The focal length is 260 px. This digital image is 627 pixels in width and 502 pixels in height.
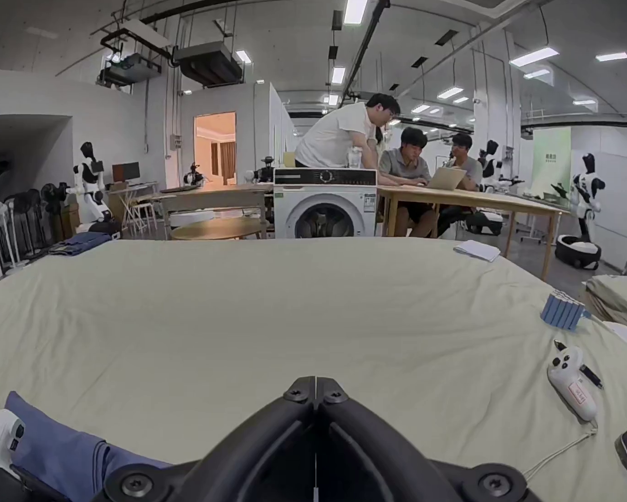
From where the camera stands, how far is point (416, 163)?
212.1 centimetres

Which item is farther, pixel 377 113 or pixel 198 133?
pixel 198 133

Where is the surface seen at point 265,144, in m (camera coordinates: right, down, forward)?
(-1.136, -2.541, 5.778)

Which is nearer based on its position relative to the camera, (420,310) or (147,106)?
(420,310)

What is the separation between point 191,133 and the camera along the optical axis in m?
5.56

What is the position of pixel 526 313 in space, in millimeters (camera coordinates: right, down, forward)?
(465, 128, 430)

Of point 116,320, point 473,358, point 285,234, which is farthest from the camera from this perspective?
point 285,234

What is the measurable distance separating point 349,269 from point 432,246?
403 millimetres

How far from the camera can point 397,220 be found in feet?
6.56

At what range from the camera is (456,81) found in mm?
5573

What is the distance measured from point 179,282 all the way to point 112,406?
0.39 m

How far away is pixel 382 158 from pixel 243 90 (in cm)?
494.8

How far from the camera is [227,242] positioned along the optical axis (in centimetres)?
95.9

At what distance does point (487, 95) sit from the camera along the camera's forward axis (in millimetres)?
4598

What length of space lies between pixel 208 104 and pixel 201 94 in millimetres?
353

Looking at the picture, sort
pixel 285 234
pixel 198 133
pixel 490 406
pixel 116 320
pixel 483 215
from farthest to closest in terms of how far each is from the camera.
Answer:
pixel 198 133 → pixel 483 215 → pixel 285 234 → pixel 116 320 → pixel 490 406

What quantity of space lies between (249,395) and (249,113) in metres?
6.43

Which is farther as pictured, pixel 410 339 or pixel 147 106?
pixel 147 106

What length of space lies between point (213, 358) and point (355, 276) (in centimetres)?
39.5

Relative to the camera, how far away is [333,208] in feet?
4.77

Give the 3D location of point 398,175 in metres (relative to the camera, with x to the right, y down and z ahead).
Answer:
(0.733, -0.661, 2.113)

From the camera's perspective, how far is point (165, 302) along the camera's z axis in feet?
1.58

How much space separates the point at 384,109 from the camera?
162.5 cm
